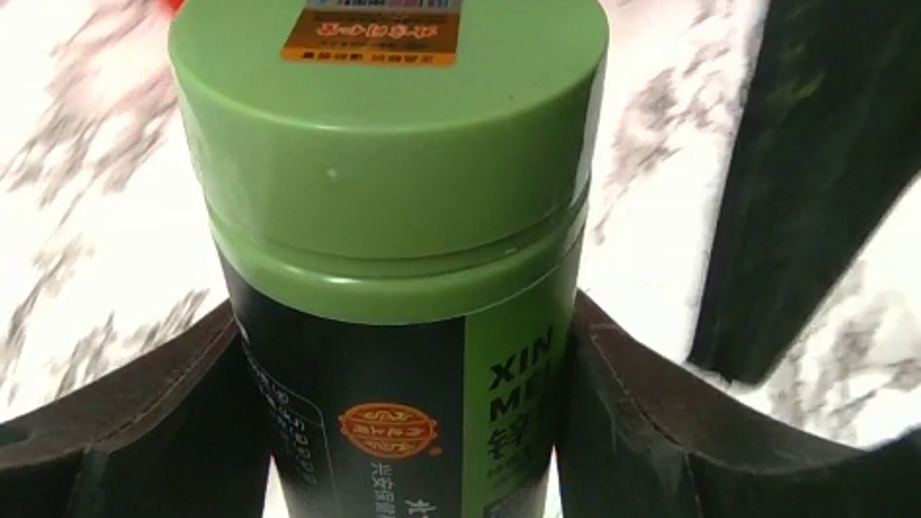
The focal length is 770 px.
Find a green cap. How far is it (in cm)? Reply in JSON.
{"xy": [368, 125], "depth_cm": 6.7}
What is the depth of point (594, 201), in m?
0.429
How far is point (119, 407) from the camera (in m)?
0.085
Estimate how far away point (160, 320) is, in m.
0.421
